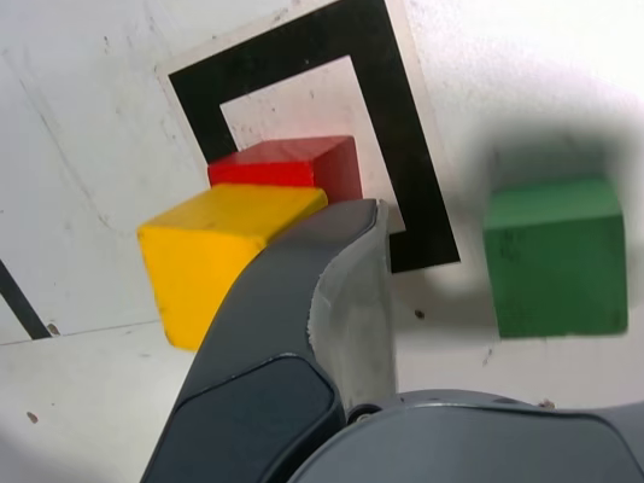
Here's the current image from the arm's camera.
Would you say the green cube seen at (556,254) is wider than 0.05 m?
(A) Yes
(B) No
(B)
Which of the yellow cube seen at (218,249) and the red cube seen at (294,167) is at the front, depth-wise?
(A) the red cube
(B) the yellow cube
(B)
Estimate how far the red cube seen at (294,167) lies from the green cube seen at (556,254) in the physical scene.
(A) 0.16 m
(B) 0.32 m
(C) 0.09 m
(D) 0.61 m
(C)
